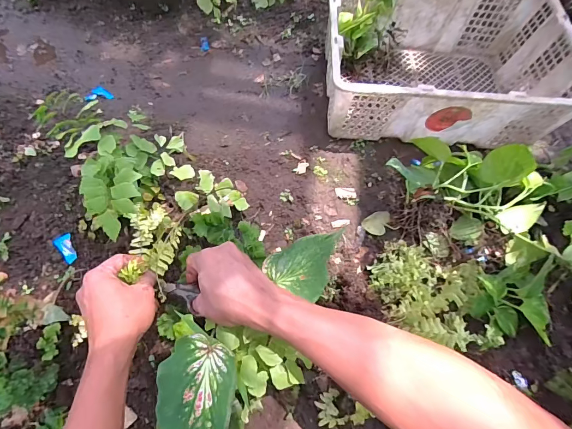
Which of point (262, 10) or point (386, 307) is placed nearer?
point (386, 307)

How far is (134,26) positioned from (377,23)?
57.9cm

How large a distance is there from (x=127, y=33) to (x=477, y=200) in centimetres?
85.7

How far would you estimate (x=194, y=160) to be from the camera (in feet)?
2.079

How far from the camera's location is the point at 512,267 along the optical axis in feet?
1.708

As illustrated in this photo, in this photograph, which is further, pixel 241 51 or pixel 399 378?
pixel 241 51

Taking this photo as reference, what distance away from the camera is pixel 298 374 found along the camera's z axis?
39.6 centimetres

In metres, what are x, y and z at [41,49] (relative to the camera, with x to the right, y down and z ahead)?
(-0.578, -0.389, 0.788)

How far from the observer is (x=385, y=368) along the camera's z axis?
0.301m

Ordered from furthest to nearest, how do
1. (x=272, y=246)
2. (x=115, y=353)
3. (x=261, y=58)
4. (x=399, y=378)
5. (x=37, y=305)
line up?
(x=261, y=58), (x=272, y=246), (x=37, y=305), (x=115, y=353), (x=399, y=378)

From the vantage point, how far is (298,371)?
1.303 ft

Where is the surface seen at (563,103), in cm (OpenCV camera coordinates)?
(45.8, -18.4, 62.8)

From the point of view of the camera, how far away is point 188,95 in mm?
778

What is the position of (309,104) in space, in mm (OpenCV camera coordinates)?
(49, -245, 792)

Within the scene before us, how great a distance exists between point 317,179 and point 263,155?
0.114 m

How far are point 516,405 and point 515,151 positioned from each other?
0.387 metres

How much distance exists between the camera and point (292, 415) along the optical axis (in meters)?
0.495

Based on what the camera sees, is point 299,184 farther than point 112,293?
Yes

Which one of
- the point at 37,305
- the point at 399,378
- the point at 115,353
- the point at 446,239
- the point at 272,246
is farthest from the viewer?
the point at 446,239

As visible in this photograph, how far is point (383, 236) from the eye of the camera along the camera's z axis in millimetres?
649

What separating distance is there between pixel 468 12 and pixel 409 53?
0.133m

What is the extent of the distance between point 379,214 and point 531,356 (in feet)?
1.007

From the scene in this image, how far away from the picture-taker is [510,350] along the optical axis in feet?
1.889
